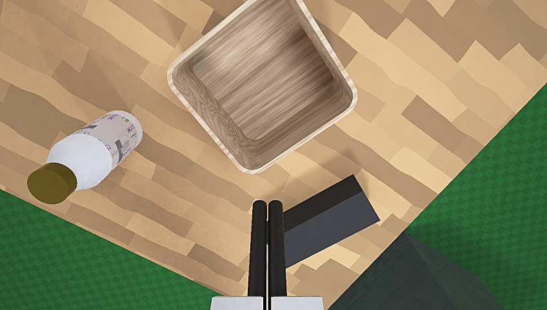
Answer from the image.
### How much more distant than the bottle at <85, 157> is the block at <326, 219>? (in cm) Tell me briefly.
Around 10.7 cm, I think.

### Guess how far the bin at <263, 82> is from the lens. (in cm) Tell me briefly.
Approximately 35.9 cm.

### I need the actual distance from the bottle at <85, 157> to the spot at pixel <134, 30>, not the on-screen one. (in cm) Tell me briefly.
Approximately 14.6 cm.

